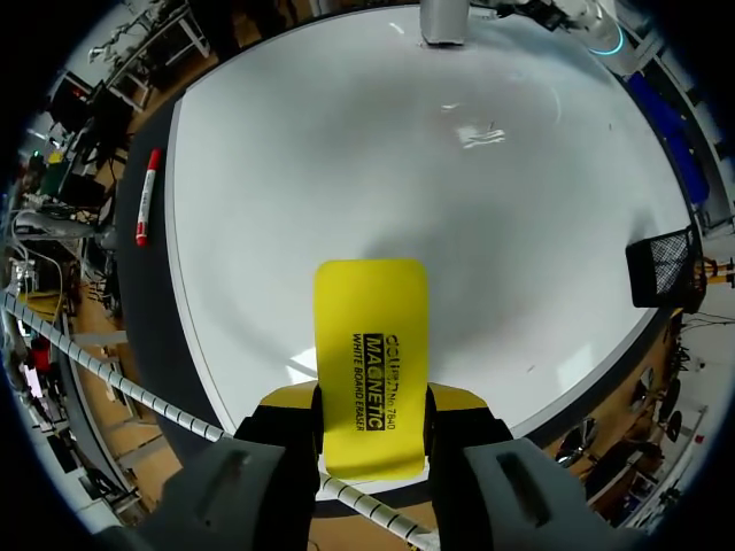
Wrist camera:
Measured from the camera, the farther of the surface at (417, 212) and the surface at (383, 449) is the surface at (417, 212).
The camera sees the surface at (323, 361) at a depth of 9.4 centimeters.
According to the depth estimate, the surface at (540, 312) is 16.1 centimeters from the camera.
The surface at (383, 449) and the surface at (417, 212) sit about 15.2 centimeters from each other.
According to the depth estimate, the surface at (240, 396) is 17.1 centimeters from the camera.
